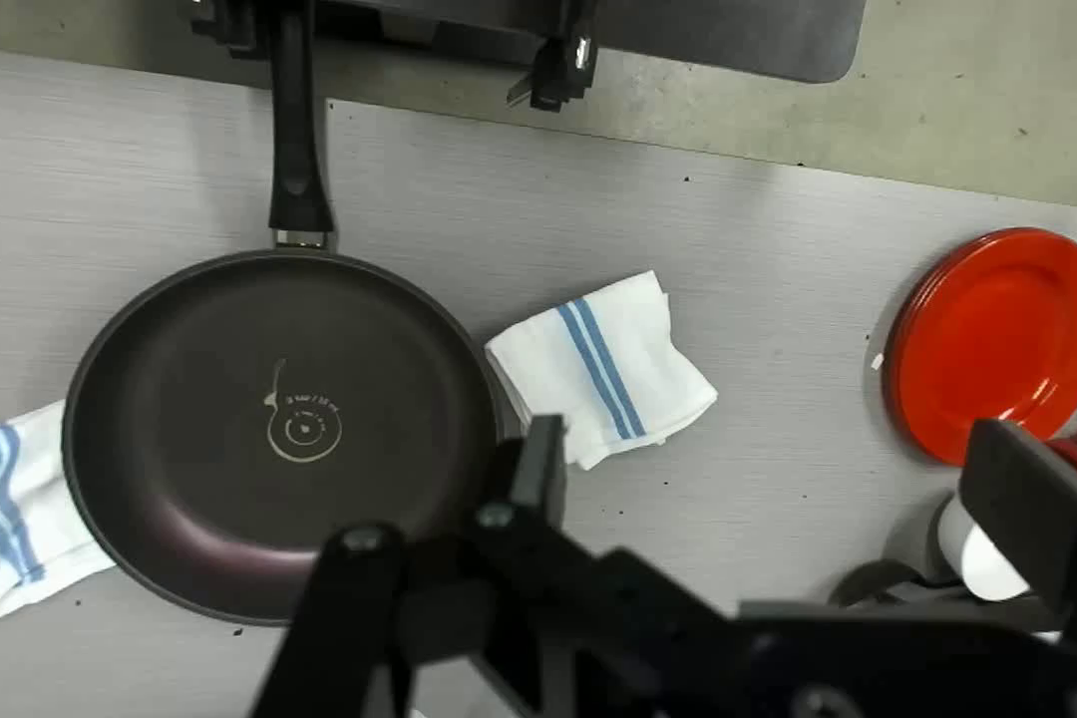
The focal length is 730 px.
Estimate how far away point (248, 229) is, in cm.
56.0
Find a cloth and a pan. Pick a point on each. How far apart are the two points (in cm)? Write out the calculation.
Cloth: pixel (589, 365), depth ≈ 65.4 cm
Pan: pixel (284, 415), depth ≈ 60.6 cm
Offset across the image ≈ 25.4 cm
Depth offset = 65.4 - 60.6 = 4.8 cm
Total distance = sqrt(offset across the image^2 + depth offset^2) = sqrt(25.4^2 + 4.8^2) = 25.8 cm
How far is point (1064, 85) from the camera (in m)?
1.630
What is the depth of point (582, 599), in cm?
9.1
